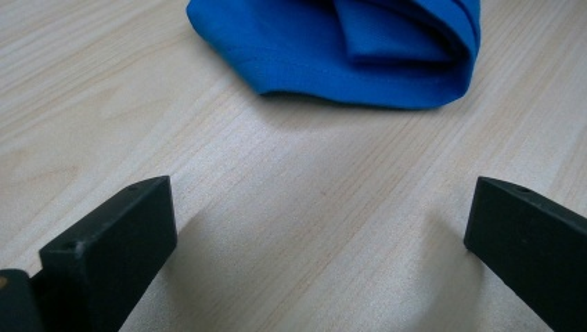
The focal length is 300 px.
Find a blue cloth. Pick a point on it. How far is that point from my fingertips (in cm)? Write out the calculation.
Where the fingertips would meet: pixel (319, 185), depth ≈ 11.4 cm
Blue cloth: pixel (371, 51), depth ≈ 11.3 cm
Ahead = object depth − fingertip depth = 11.3 − 11.4 = -0.1 cm
Right of the fingertips ≈ 2.0 cm
Down from the fingertips ≈ -5.0 cm
Straight-line distance = √(ahead² + right² + down²) = √((-0.1)² + 2.0² + (-5.0)²) = 5.4 cm
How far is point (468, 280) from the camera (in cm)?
9.2
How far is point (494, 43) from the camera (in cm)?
13.8
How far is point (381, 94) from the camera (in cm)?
11.7
